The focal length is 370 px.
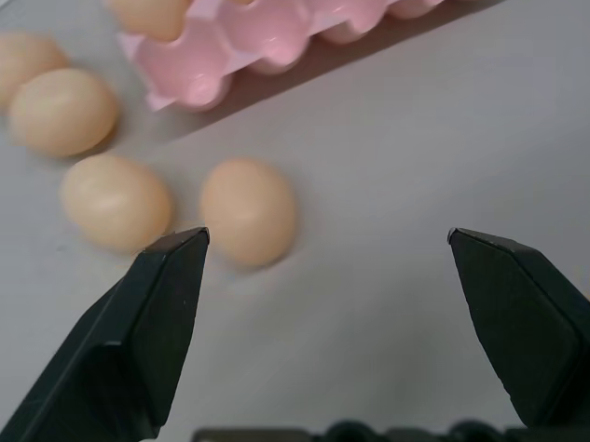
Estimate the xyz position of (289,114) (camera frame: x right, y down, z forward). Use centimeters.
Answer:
(-0.3, -5.5, 19.0)

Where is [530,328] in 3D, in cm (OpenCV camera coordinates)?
(4.6, 2.1, 7.0)

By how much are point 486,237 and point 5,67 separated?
0.732 ft

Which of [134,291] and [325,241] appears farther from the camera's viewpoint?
[325,241]

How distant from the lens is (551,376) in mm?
65

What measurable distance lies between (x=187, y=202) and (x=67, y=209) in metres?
0.05

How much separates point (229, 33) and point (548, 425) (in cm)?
19.7

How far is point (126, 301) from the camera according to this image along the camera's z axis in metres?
0.06

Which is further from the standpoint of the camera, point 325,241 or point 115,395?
point 325,241

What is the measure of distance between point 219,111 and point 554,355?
0.577 feet

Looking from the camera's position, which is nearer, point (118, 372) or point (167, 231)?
point (118, 372)

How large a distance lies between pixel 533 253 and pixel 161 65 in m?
0.18

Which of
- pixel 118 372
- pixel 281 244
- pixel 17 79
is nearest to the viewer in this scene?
pixel 118 372

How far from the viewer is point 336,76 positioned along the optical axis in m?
0.20

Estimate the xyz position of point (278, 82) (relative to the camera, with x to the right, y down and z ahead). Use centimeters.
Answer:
(-0.9, -7.6, 20.0)

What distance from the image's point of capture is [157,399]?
66 millimetres

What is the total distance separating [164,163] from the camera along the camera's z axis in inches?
7.17

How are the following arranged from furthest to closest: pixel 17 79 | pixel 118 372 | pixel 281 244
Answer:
pixel 17 79
pixel 281 244
pixel 118 372

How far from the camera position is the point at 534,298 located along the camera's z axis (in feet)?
0.23

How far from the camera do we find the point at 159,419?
67mm

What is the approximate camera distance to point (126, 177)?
15.1cm

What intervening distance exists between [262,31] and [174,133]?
0.07 m

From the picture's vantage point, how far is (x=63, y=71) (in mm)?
174
